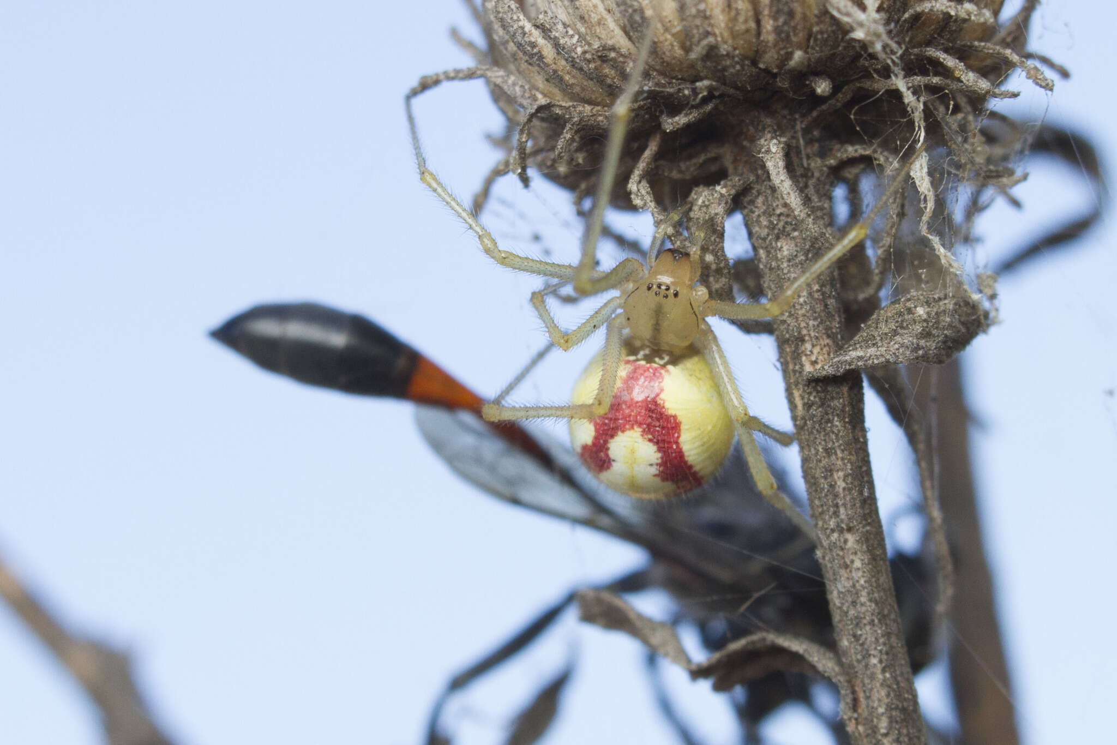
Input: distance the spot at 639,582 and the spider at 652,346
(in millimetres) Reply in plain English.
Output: About 9 mm.
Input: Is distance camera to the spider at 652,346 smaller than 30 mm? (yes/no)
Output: no
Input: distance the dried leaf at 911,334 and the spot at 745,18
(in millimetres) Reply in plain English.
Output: Somewhere around 9 mm.
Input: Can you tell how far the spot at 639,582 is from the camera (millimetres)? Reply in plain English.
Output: 50 mm from the camera.
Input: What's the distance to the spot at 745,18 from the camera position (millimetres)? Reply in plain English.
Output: Looks like 36 mm.
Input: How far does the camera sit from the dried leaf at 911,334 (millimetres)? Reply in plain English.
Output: The depth is 36 mm.
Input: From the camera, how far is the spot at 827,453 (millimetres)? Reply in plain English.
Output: Its depth is about 37 mm.
